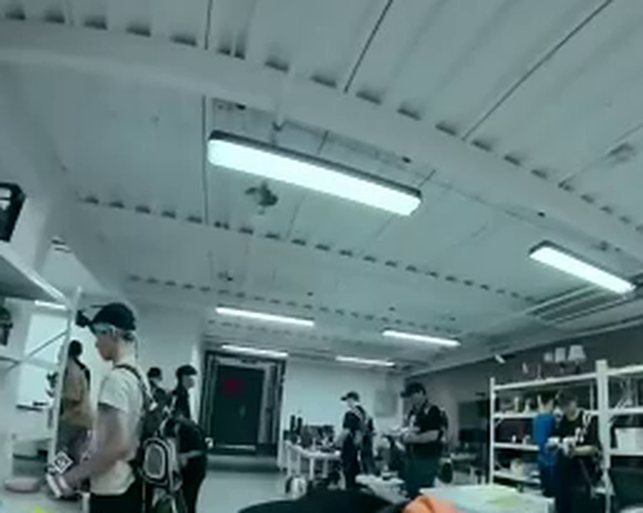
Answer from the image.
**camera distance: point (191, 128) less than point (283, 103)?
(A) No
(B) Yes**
A

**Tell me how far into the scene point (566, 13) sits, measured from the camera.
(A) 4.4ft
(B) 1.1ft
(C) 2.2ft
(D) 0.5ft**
A

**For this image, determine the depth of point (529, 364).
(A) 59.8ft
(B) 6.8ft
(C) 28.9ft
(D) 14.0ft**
D

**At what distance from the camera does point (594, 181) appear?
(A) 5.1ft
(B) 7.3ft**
B

